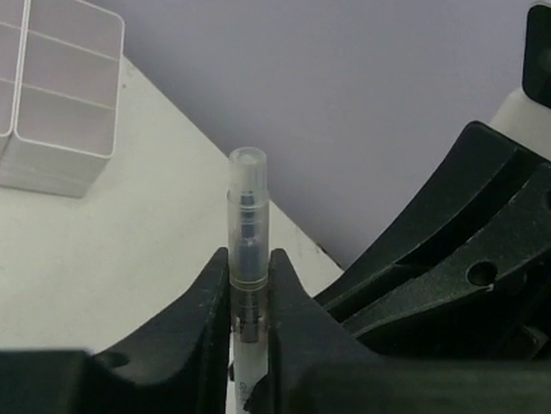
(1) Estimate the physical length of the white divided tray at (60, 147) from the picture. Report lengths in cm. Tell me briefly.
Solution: around 19.3 centimetres
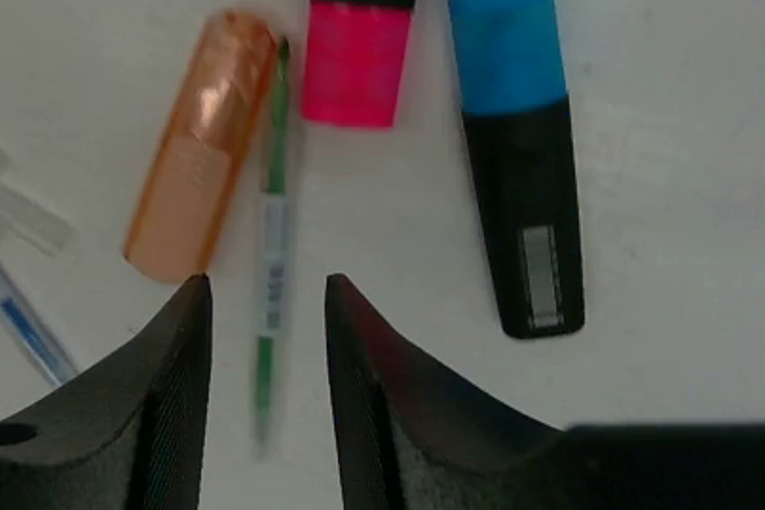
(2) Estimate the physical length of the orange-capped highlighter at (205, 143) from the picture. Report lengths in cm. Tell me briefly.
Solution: around 8.5 centimetres
